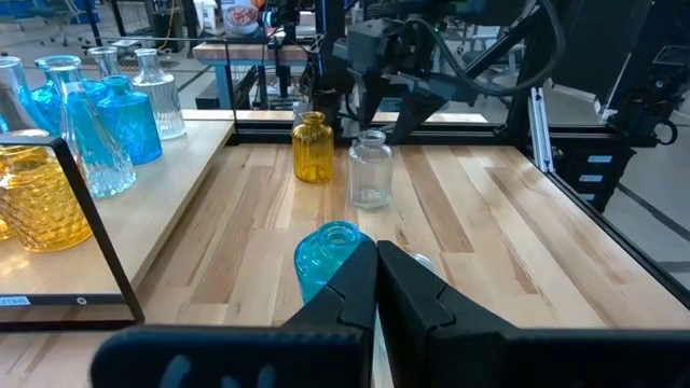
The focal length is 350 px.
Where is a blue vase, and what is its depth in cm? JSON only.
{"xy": [125, 111], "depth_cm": 44.3}
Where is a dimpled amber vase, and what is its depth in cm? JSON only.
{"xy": [41, 213], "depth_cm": 31.0}
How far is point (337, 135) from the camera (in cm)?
64.4
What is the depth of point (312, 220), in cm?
45.3
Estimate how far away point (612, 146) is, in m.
0.660
